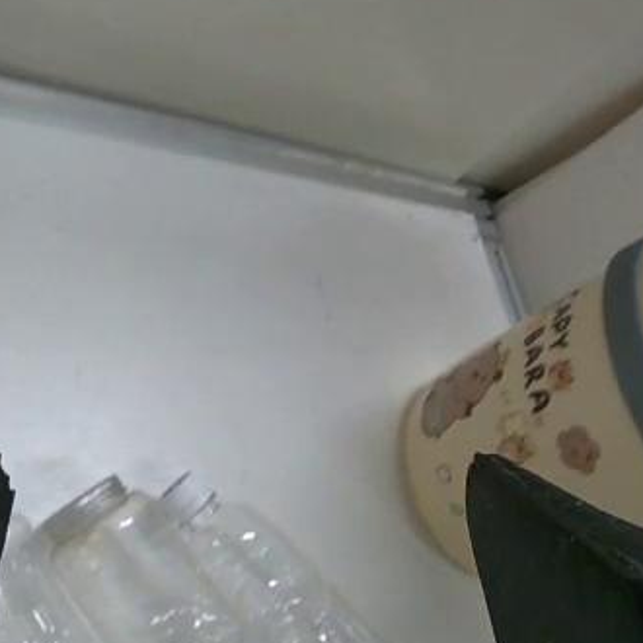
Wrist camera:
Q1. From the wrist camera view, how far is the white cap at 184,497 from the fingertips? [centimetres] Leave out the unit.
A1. 34.9

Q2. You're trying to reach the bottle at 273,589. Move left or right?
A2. right

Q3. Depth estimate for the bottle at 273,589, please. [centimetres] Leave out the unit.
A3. 49.1

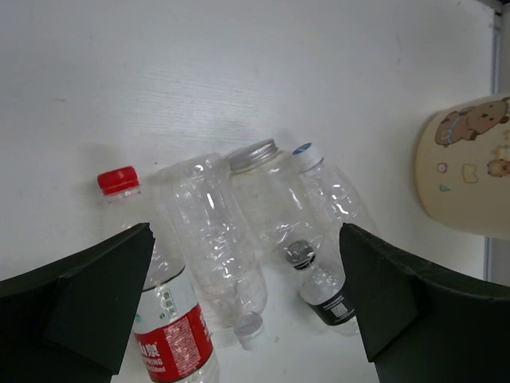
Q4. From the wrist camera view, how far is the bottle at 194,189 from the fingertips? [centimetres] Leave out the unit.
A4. 19.6

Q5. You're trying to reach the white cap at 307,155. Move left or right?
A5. right

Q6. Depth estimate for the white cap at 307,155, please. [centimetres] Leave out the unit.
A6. 34.8

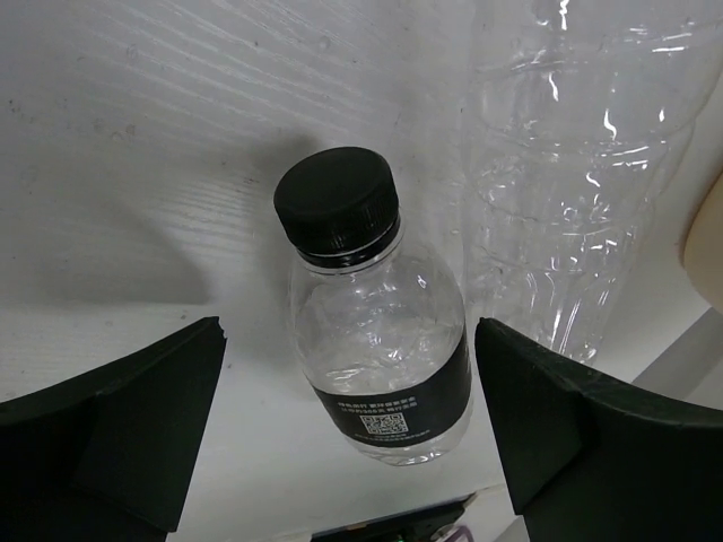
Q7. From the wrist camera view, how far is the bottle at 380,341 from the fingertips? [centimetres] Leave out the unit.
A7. 1.8

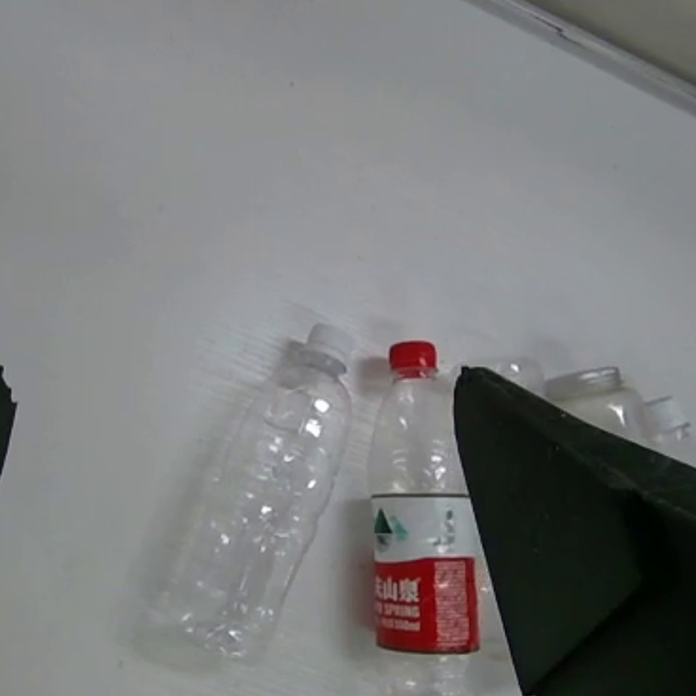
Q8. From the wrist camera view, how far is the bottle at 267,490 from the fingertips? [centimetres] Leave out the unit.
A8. 35.1

